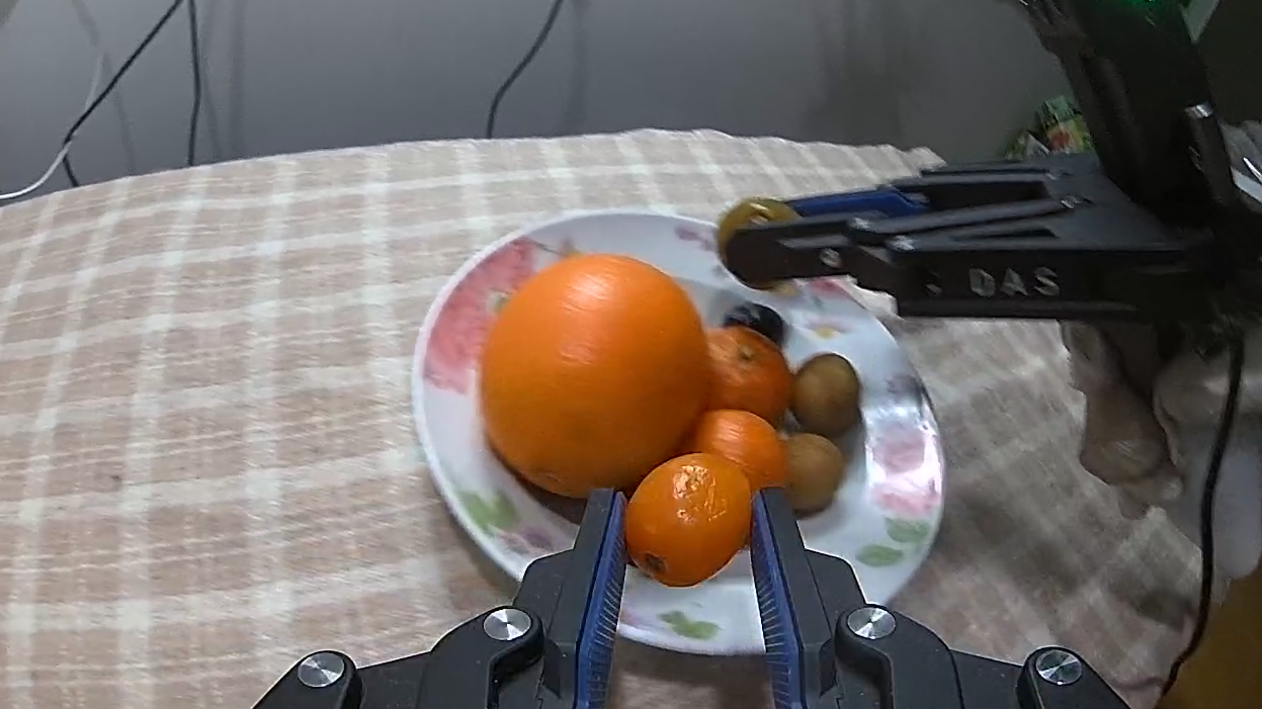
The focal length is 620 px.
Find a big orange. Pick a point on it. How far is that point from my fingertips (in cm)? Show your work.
Where the fingertips would meet: at (688, 508), depth ≈ 13.1 cm
Big orange: at (597, 352), depth ≈ 15.4 cm
Forward = object depth - fingertip depth = 15.4 - 13.1 = 2.3 cm
Right of the fingertips ≈ -2.3 cm
Down from the fingertips ≈ -3.3 cm
Total distance = sqrt(forward^2 + right^2 + down^2) = sqrt(2.3^2 + (-2.3)^2 + (-3.3)^2) = 4.6 cm
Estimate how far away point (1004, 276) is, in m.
0.130
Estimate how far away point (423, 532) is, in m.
0.169
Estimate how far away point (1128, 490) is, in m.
0.179
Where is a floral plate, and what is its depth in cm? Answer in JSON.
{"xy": [884, 516], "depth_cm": 19.0}
